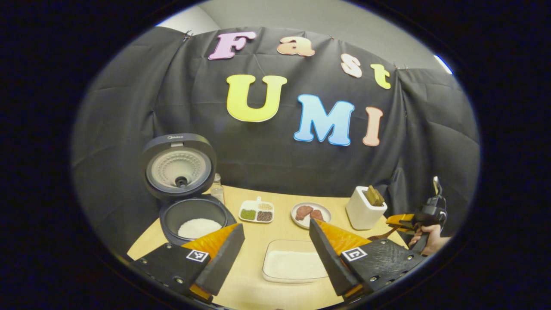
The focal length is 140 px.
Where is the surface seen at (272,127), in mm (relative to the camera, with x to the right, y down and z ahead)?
(-18, -206, 781)

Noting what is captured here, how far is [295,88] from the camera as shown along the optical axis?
2.341ft

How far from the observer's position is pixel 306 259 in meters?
0.35

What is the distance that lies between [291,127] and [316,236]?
28.85 inches

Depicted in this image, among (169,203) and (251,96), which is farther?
(251,96)

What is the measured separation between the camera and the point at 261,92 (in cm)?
71.8

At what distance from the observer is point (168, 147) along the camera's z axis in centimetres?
26.6

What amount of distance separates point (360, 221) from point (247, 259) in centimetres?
52.2

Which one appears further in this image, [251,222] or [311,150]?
[311,150]

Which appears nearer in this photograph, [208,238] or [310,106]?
[208,238]

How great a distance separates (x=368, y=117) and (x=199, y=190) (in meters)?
1.09

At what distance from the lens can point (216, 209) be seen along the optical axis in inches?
16.56

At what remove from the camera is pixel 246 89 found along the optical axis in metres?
0.70

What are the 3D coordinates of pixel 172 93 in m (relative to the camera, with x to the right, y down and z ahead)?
(-0.718, -0.516, 0.651)

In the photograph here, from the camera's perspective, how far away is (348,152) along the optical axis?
2.730ft

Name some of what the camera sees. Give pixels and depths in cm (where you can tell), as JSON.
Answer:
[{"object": "shallow clear rectangular tray", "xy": [292, 264]}, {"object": "dark round rice cooker", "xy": [193, 214], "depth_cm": 41.9}, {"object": "pale wooden desk", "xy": [252, 284]}, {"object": "round white plate", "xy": [311, 214], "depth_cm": 64.5}, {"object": "white toaster", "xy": [365, 210], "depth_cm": 47.8}]

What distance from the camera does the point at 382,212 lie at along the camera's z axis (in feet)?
1.46

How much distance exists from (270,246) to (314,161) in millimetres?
628
